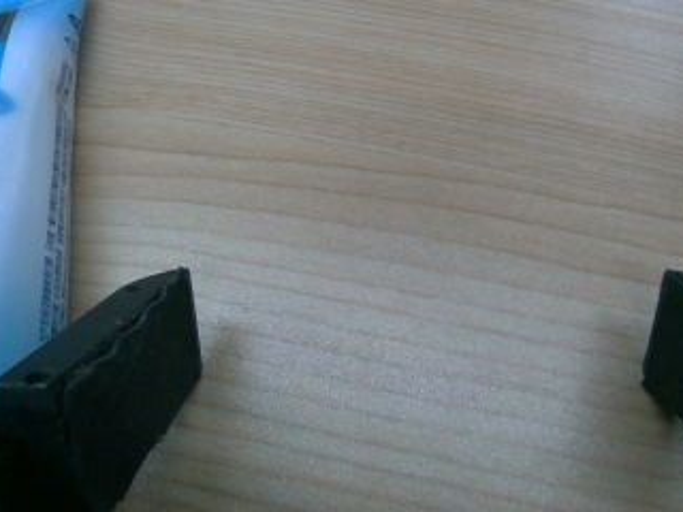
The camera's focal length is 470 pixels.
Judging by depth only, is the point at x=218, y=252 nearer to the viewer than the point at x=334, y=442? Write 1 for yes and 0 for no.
0
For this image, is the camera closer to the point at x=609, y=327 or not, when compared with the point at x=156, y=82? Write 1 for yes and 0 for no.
1
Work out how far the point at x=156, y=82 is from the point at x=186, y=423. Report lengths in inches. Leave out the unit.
3.8
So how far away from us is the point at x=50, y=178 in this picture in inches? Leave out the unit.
4.2
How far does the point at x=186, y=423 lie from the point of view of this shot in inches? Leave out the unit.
3.7
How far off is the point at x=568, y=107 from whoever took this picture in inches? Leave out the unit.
4.9
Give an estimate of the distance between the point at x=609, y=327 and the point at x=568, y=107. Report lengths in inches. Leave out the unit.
2.5
